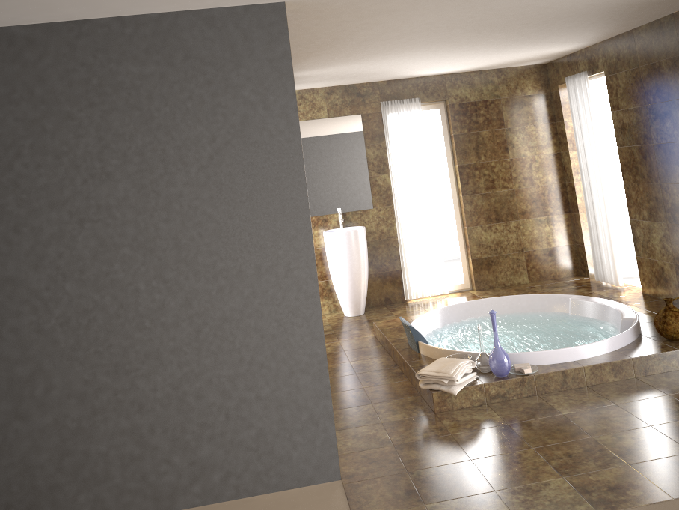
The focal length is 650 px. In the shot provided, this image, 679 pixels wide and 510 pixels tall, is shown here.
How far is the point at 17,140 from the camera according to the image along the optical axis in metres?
3.24

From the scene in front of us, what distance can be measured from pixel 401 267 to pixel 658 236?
265 centimetres

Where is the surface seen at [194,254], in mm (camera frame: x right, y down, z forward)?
(-750, -7, 3421)

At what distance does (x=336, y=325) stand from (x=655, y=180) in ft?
11.0

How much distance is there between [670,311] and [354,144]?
3708 mm

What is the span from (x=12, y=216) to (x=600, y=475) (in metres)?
3.10

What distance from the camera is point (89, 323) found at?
3.39m

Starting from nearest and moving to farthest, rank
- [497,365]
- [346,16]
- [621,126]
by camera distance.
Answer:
1. [346,16]
2. [497,365]
3. [621,126]

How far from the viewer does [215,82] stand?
3.33 metres

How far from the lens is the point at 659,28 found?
5353 mm

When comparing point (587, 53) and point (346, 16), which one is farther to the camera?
point (587, 53)

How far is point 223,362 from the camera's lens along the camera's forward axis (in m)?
3.50

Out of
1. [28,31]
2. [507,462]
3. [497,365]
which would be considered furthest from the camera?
[497,365]

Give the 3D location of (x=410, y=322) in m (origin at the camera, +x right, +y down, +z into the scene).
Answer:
(0.64, 0.58, 6.10)

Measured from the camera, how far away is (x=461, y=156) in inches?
294

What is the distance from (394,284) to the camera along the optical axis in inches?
296

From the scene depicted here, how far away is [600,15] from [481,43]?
40.9 inches

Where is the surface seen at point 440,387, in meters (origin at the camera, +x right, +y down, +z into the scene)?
(0.62, 0.79, 4.33)

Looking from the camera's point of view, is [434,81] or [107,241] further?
[434,81]

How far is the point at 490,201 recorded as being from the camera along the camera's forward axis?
7563mm

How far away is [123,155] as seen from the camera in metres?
3.32

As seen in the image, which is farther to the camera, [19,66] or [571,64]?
[571,64]

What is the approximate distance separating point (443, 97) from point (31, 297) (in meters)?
5.27
